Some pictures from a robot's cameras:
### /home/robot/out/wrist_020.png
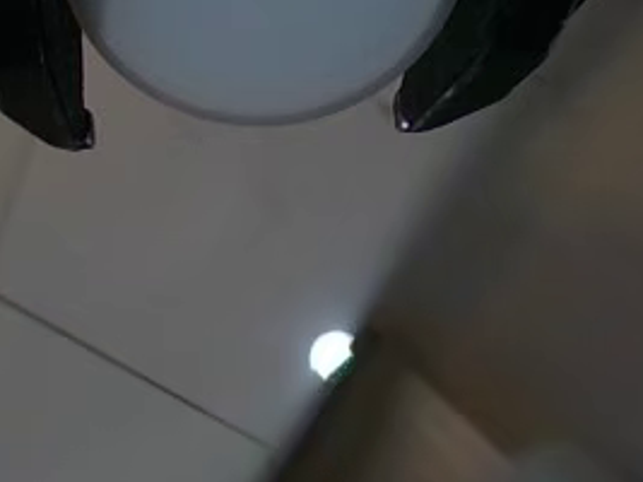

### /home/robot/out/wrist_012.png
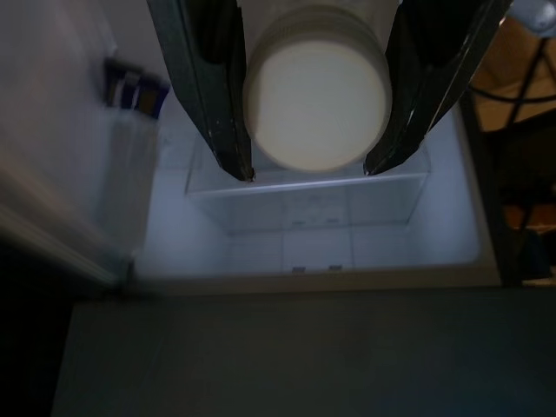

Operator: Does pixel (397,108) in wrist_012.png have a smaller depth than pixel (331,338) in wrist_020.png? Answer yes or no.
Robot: Yes
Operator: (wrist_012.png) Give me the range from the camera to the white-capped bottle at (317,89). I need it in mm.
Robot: 77 mm
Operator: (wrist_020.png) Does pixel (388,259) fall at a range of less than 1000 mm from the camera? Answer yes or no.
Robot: Yes
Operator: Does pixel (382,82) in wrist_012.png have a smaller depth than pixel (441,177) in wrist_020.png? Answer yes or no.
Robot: Yes
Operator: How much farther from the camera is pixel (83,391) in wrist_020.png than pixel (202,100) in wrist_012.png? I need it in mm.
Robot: 710 mm
